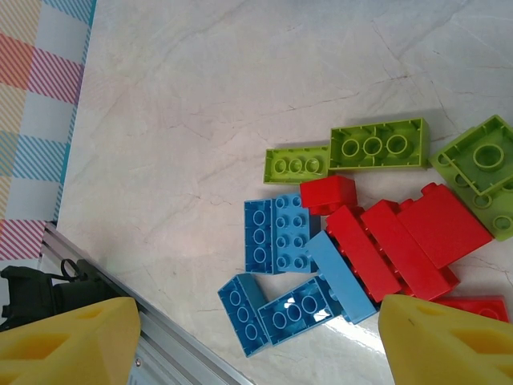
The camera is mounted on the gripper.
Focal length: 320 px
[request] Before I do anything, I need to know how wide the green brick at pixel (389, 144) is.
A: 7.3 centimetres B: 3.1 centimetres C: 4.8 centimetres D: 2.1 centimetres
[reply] B
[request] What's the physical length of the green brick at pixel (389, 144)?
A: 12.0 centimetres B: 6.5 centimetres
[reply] B
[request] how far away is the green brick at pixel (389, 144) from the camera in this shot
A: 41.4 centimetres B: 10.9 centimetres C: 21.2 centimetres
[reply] C
